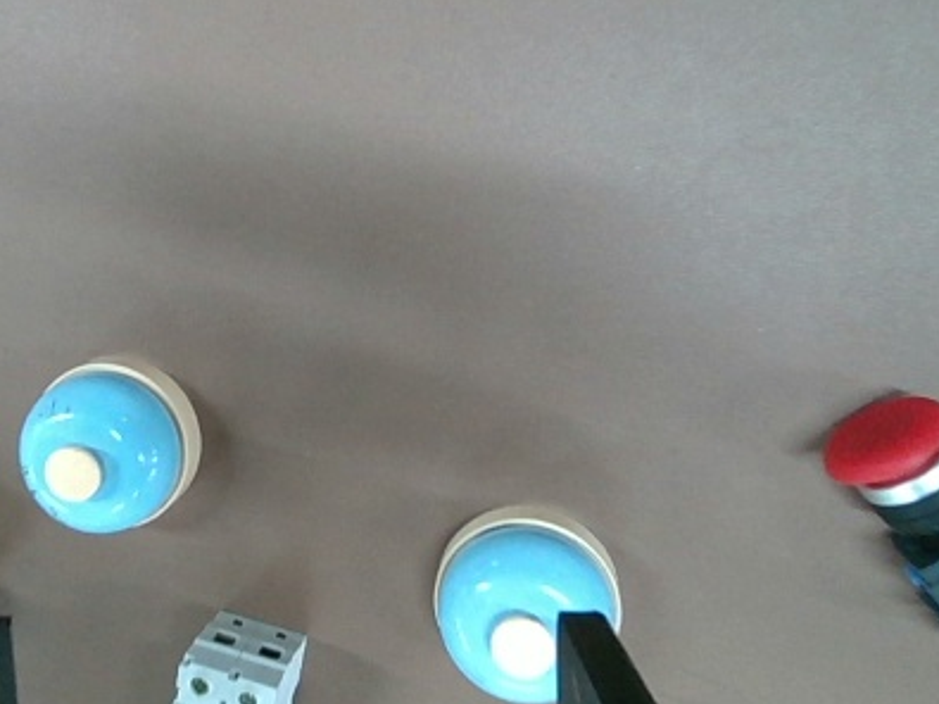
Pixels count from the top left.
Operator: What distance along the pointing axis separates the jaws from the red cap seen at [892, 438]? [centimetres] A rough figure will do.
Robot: That'd be 11 cm.
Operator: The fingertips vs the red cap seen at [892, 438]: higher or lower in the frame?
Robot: In the frame, the fingertips appear lower than the red cap seen at [892, 438].
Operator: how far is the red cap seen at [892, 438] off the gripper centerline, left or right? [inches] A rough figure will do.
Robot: About 7 in right, I think.
